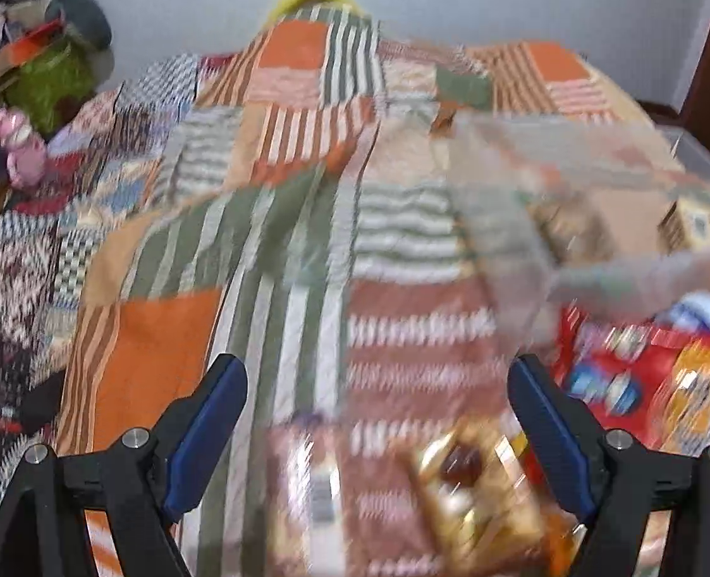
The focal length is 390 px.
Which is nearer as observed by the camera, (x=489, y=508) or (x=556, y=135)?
(x=489, y=508)

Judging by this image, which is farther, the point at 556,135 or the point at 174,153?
the point at 174,153

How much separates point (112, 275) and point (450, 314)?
0.294 meters

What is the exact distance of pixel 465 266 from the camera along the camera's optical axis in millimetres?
271

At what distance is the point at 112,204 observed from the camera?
1.771ft

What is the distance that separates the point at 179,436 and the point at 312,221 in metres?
0.236

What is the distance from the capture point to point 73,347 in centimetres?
30.0

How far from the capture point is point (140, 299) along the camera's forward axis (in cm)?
28.0

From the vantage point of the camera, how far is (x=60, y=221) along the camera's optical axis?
19.79 inches

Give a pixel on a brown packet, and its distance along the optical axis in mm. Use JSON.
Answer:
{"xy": [315, 491], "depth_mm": 168}

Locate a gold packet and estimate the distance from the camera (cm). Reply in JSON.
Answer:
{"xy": [473, 485], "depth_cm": 15.6}

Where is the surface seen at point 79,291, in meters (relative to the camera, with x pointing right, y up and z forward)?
(-0.403, -0.013, 0.465)

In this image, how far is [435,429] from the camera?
0.668 feet

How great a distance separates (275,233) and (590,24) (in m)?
1.939

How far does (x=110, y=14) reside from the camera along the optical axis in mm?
1036

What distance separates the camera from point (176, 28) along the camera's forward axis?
3.847ft

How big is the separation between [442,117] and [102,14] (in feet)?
4.806

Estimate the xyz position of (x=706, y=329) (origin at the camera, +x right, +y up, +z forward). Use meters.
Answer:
(0.185, -0.027, 0.142)

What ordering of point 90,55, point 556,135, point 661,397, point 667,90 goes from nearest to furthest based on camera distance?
point 661,397 < point 556,135 < point 90,55 < point 667,90

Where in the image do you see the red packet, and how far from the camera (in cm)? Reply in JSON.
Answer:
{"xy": [663, 383], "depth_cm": 13.1}
